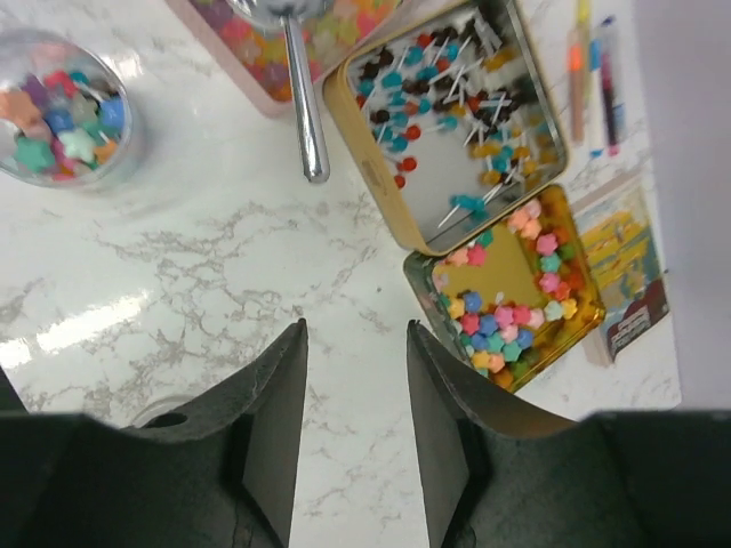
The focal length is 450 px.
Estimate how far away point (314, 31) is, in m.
0.37
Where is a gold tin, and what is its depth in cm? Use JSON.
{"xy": [417, 234], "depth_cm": 38.6}
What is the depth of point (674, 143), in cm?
51.6
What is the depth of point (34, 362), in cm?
34.7
